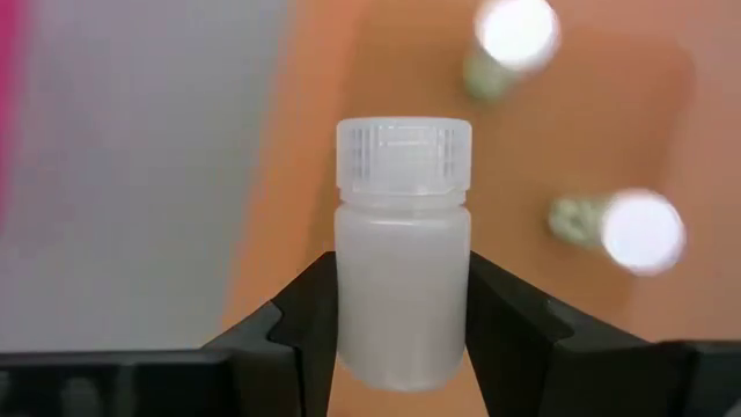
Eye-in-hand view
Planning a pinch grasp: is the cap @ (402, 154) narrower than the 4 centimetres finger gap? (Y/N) Y.
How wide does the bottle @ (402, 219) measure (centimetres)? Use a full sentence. Measured across, the bottle @ (402, 219) comes to 3.1 centimetres.
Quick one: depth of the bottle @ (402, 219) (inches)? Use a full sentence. The z-distance from the camera to the bottle @ (402, 219) is 3.3 inches.
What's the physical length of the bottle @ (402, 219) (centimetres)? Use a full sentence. In the real world, the longest dimension of the bottle @ (402, 219) is about 6.3 centimetres.
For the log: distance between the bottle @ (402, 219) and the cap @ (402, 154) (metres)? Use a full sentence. Measured in 3D, the distance from the bottle @ (402, 219) to the cap @ (402, 154) is 0.014 metres.
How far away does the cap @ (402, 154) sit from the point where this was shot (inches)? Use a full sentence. The distance from the camera to the cap @ (402, 154) is 3.2 inches.
